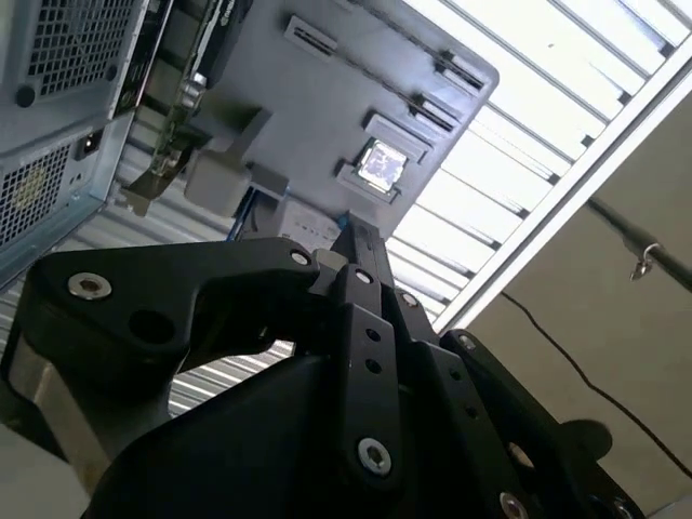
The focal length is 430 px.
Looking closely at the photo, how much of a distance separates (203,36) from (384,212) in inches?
7.99

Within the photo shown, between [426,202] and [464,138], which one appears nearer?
[464,138]

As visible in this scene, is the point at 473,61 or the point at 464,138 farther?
the point at 464,138

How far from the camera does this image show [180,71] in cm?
33.2

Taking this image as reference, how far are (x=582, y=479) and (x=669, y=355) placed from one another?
1927mm

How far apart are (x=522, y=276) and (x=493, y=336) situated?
266 millimetres

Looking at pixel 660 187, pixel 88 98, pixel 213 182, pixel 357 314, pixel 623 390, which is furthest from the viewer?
pixel 623 390

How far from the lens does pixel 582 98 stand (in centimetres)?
34.3

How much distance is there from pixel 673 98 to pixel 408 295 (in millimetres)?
352

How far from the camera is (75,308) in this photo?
0.213 ft

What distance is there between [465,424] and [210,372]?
47.3cm

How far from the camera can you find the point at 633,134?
1.165ft

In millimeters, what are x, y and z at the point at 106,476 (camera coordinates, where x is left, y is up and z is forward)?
(30, -28, 54)

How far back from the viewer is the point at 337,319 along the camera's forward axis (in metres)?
0.097

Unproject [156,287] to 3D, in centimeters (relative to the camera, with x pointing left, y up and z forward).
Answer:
(3.5, -0.5, 7.8)

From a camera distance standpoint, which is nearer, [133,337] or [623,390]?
[133,337]

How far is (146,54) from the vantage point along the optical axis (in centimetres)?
30.2

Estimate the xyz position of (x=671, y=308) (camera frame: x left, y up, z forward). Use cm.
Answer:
(-113.1, -17.3, 146.4)

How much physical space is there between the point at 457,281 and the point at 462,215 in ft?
0.247

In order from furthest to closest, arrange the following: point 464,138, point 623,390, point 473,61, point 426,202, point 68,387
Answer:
point 623,390
point 426,202
point 464,138
point 473,61
point 68,387

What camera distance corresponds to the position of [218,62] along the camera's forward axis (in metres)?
0.269

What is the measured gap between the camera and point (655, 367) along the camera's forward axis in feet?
5.302

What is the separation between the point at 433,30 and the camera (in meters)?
0.311
